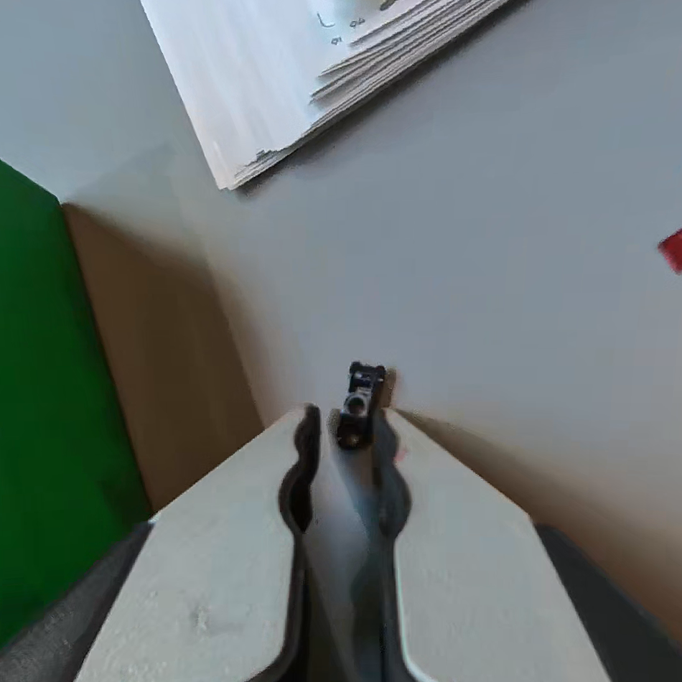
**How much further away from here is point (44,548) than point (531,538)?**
4.1 centimetres.

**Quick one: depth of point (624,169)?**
14.6 centimetres.

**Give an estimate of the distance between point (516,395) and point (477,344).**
1.7 centimetres.

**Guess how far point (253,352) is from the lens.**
17.2 centimetres.

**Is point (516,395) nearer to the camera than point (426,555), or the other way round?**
Point (426,555).

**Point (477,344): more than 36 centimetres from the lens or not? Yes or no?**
No.

